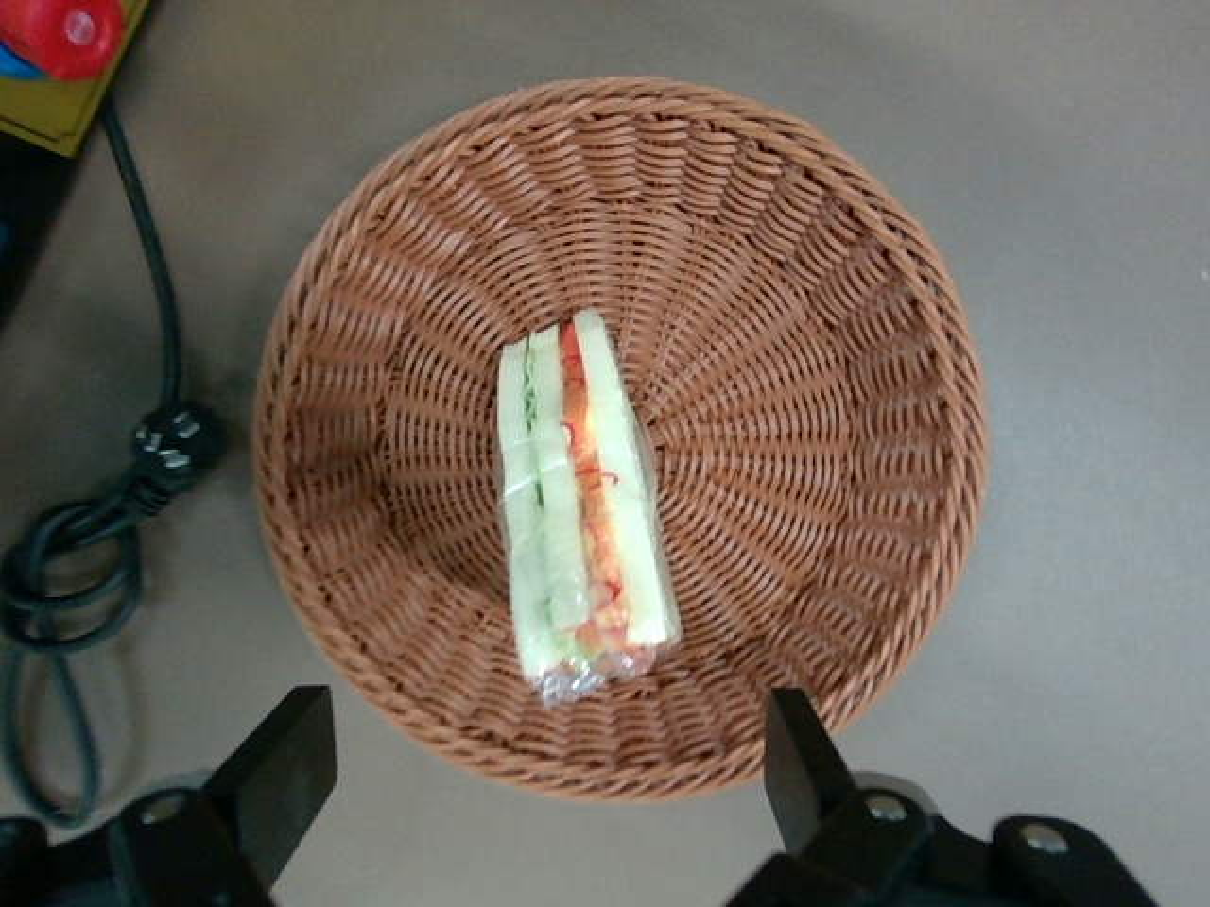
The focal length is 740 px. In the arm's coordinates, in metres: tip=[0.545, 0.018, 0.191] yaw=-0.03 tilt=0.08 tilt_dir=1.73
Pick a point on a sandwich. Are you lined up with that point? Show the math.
Sandwich: at (577, 507)
Going straight down, the gripper lands at: (572, 612)
Gap right in the image ≈ 0.001 m
Gap up in the image ≈ 0.029 m
Image right, in the arm's axes = (cos(yaw), sin(yaw)) = (cos(-0.03), sin(-0.03)) = (1.000, -0.030)
Image up, in the arm's axes = (-sin(yaw), cos(yaw)) = (0.030, 1.000)
Move = gap right × image right + gap up × image up = 0.001 × (1.000, -0.030) + 0.029 × (0.030, 1.000) = (0.002, 0.029) m
New position = tip + move = (0.545, 0.018) + (0.002, 0.029) = (0.547, 0.047) m
Length of the move = √(0.002² + 0.029²) = 0.029 m
Lined up (within 0.02 m)? 0.029 ≥ 0.02, so no
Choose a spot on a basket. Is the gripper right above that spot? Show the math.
Basket: at (832, 341)
Going straight down, the gripper lands at: (572, 612)
Gap right in the image ≈ 0.111 m
Gap up in the image ≈ 0.091 m
Image right, in the arm's axes = (cos(yaw), sin(yaw)) = (cos(-0.03), sin(-0.03)) = (1.000, -0.030)
Image up, in the arm's axes = (-sin(yaw), cos(yaw)) = (0.030, 1.000)
Move = gap right × image right + gap up × image up = 0.111 × (1.000, -0.030) + 0.091 × (0.030, 1.000) = (0.114, 0.088) m
New position = tip + move = (0.545, 0.018) + (0.114, 0.088) = (0.659, 0.106) m
Length of the move = √(0.114² + 0.088²) = 0.144 m
Lined up (within 0.02 m)? 0.144 ≥ 0.02, so no
